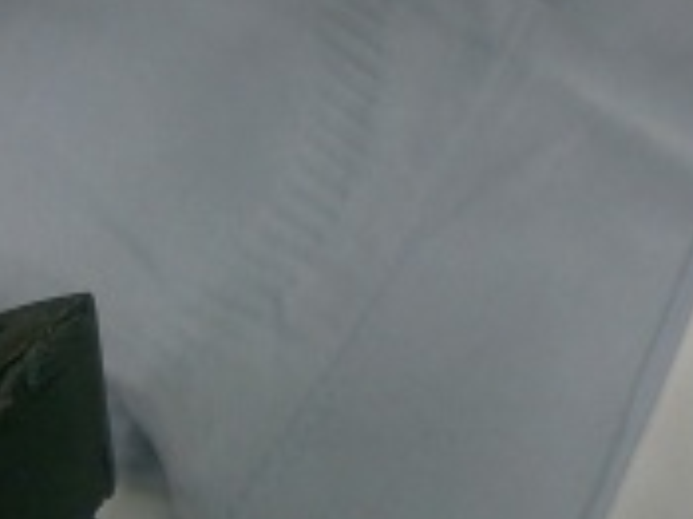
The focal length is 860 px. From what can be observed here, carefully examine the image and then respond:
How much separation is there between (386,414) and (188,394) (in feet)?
0.121

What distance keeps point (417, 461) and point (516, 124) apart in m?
0.084

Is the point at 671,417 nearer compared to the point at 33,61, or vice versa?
the point at 671,417

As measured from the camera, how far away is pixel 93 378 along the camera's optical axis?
85mm

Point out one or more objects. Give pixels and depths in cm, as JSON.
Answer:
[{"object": "cloth", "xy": [306, 219], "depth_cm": 18.5}]

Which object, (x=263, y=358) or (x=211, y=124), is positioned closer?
(x=263, y=358)

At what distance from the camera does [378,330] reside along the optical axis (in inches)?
6.84

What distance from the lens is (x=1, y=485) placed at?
7.2cm

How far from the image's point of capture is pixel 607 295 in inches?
7.26

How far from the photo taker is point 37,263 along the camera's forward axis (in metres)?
0.174

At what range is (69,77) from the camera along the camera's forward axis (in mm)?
203

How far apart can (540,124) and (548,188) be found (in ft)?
0.054

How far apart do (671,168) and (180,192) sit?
0.114 meters

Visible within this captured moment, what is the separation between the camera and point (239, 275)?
178mm

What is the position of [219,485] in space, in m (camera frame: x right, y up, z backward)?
(-0.022, -0.039, -0.151)

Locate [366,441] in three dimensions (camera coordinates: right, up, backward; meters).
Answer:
(0.004, -0.034, -0.161)

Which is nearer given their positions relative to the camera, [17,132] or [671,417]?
[671,417]

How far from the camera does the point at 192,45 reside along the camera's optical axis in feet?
0.678
